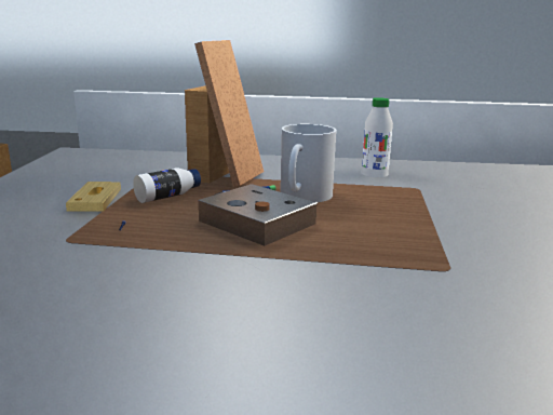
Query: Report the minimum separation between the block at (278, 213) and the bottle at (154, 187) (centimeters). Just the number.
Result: 9
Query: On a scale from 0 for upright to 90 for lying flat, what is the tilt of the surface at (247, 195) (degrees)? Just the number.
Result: 90
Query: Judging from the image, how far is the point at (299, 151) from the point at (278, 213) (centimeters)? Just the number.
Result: 15
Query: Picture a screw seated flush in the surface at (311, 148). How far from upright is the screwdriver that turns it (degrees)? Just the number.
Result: 90
